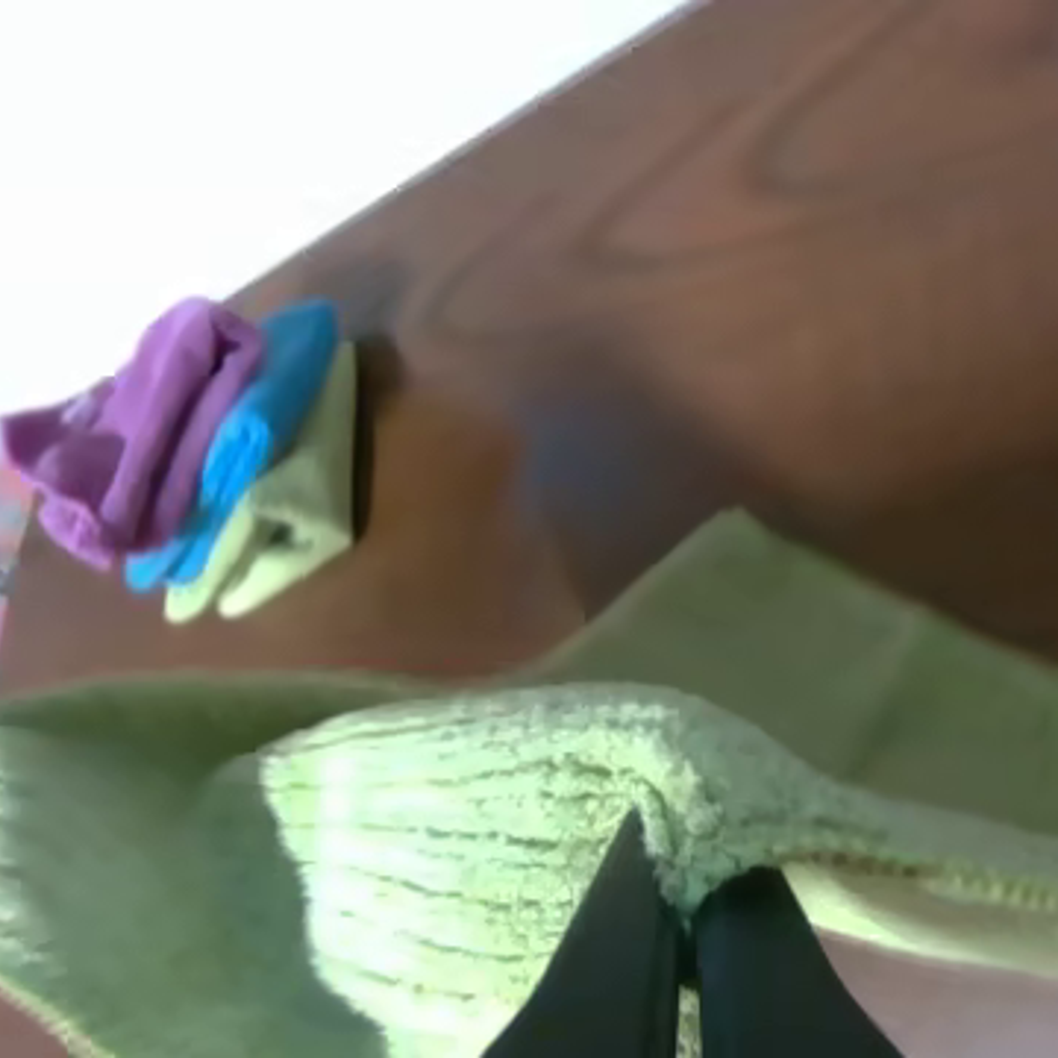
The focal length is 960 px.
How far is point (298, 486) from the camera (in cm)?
47.6
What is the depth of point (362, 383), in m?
0.528
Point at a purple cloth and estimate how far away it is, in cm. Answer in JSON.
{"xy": [107, 451], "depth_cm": 48.3}
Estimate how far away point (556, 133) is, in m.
0.464
